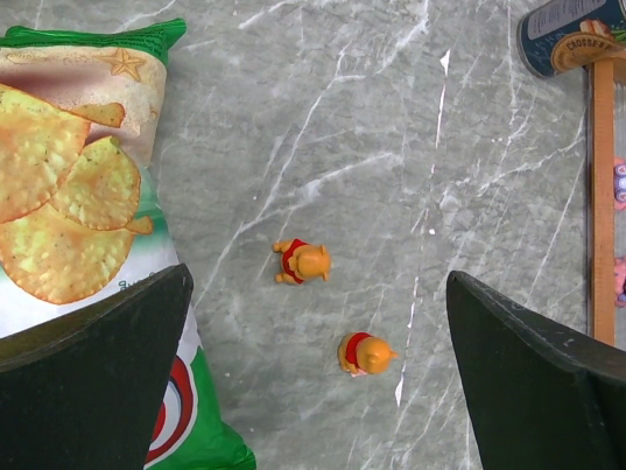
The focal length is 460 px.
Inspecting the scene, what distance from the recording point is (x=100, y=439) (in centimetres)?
9.8

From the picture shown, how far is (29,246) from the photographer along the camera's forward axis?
0.199 meters

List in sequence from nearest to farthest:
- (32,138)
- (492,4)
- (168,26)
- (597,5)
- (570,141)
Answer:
(32,138) < (168,26) < (597,5) < (492,4) < (570,141)

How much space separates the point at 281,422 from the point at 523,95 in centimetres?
39.4

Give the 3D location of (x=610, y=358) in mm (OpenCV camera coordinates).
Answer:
(51, 21, 75)

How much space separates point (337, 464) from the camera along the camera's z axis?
0.355m

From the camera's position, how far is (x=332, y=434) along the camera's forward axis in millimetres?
355

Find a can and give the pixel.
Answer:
(593, 16)

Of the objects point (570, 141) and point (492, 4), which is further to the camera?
point (570, 141)

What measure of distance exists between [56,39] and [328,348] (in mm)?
264

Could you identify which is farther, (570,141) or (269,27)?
(570,141)

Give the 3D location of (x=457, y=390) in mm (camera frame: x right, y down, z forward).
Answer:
(131, 140, 408)

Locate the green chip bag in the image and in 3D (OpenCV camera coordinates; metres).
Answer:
[68, 173], at (-0.108, -0.027, 0.204)

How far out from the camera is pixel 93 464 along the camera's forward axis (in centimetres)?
9.6

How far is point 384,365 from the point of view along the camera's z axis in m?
0.325

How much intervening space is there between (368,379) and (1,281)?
0.870ft

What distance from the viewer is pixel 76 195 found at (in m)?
0.206

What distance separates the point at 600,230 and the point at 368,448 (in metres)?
0.336

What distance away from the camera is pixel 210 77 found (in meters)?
0.324
